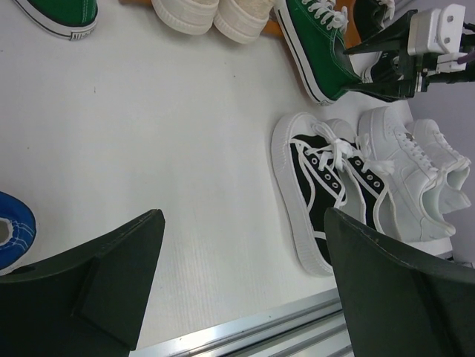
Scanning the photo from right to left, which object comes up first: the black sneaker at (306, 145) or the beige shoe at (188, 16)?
The black sneaker.
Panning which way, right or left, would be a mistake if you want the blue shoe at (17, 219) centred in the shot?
Right.
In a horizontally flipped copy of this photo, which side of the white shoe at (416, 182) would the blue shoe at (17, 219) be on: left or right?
Right.
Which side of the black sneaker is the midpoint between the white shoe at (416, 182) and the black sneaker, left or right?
Right.
